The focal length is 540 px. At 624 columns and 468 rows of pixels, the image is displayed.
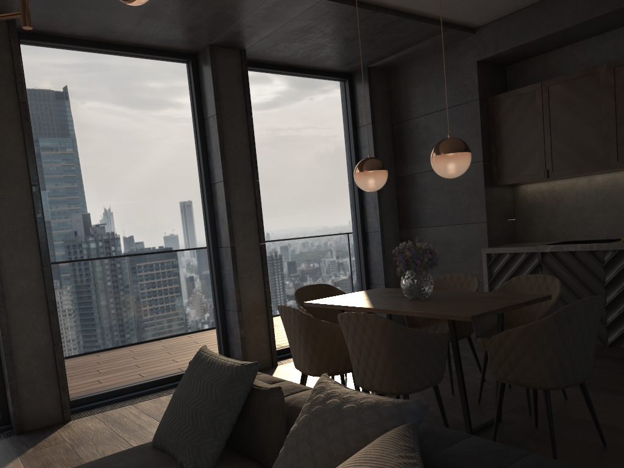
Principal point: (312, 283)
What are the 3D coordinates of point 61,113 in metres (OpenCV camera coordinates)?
(-2.02, -1.37, 4.34)

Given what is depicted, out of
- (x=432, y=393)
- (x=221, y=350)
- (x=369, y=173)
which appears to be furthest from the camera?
(x=221, y=350)

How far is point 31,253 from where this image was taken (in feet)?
13.1

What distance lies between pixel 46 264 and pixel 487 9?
167 inches

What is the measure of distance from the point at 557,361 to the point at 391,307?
101 cm

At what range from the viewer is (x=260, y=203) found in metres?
5.13

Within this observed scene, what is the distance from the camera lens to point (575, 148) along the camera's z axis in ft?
15.4

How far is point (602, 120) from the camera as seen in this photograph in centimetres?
447

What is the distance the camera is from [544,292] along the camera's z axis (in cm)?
365

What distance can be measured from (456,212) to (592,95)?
162 centimetres

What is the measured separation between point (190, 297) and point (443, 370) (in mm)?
2823

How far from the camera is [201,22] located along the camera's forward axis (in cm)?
428

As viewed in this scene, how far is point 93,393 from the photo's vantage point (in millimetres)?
4533

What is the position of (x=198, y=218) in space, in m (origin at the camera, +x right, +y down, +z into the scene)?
(-1.07, -0.61, 5.07)

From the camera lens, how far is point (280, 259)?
5630 mm

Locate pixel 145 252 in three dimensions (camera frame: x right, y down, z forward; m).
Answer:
(-1.48, -0.27, 4.77)

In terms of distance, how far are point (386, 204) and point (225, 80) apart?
226 centimetres

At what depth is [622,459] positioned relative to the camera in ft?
8.84

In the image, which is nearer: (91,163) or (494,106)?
(91,163)

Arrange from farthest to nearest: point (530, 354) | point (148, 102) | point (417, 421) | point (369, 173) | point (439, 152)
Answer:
point (148, 102), point (369, 173), point (439, 152), point (530, 354), point (417, 421)

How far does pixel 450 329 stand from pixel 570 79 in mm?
2944

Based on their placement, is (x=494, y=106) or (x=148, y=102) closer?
(x=148, y=102)

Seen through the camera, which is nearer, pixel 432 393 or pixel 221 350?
pixel 432 393
